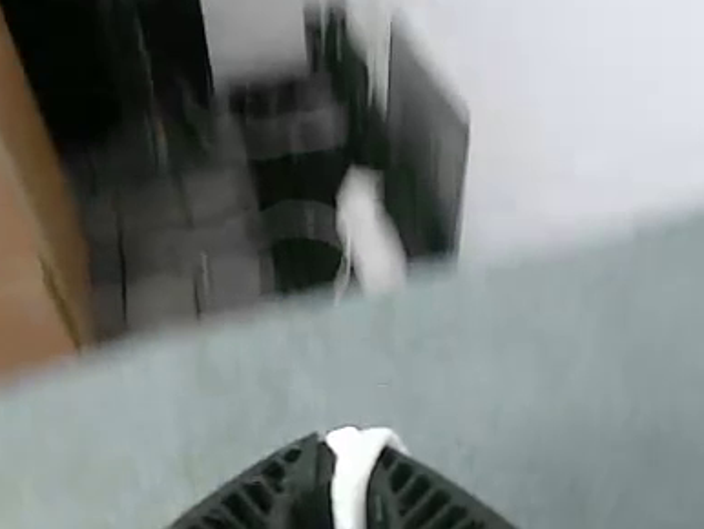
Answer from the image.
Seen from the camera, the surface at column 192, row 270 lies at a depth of 149.3 centimetres.
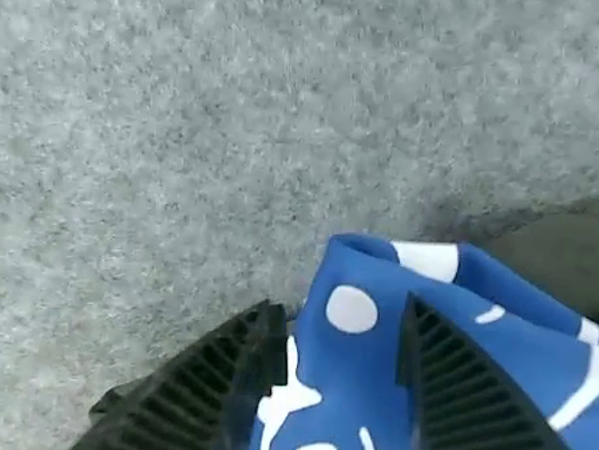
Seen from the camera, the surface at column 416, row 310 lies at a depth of 12.2 centimetres.
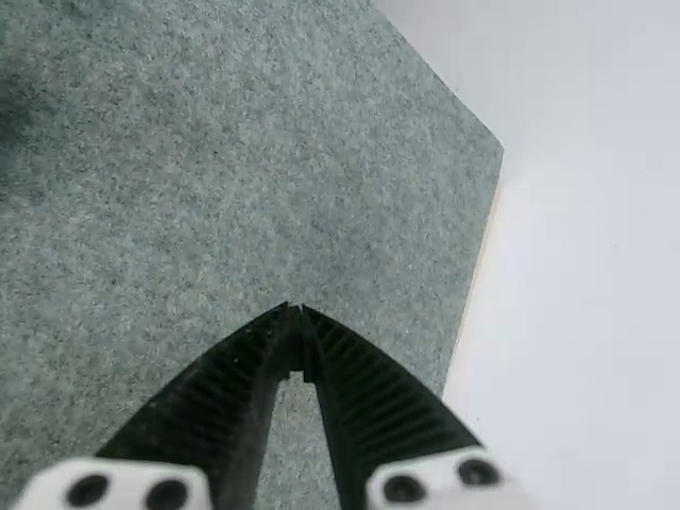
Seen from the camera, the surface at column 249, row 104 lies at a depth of 32.7 centimetres.
